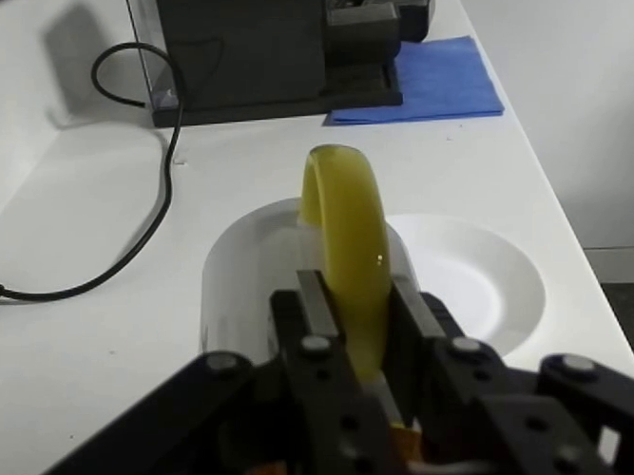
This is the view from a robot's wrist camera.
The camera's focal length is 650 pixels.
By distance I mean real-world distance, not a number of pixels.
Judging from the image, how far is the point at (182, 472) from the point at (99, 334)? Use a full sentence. Going straight from the point at (182, 472) to the point at (99, 334) covers 0.448 meters.
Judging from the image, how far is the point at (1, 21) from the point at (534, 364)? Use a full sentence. Going straight from the point at (1, 21) to the point at (534, 364) covers 0.665 meters.
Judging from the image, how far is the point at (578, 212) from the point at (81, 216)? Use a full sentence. Going straight from the point at (578, 212) to the point at (81, 216) covers 1.382 meters.
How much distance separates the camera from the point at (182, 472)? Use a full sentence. The point at (182, 472) has a depth from the camera of 0.100 meters.
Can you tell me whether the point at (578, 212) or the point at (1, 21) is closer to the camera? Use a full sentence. From the camera's viewpoint, the closer of the point at (578, 212) and the point at (1, 21) is the point at (1, 21).
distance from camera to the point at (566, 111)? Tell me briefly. The point at (566, 111) sits 1.552 meters from the camera.
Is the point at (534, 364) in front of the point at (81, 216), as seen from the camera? Yep.
